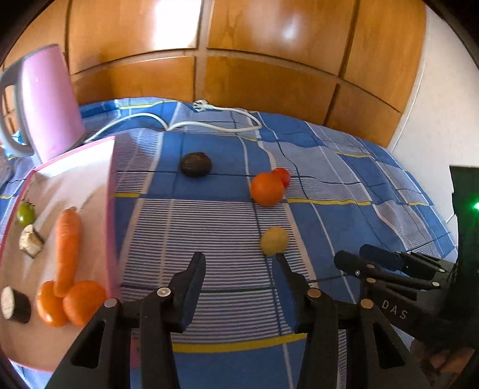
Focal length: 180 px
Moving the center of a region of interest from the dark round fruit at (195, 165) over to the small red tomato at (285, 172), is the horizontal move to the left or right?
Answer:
Right.
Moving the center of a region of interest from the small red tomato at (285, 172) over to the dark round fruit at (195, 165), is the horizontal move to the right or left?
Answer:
Left.
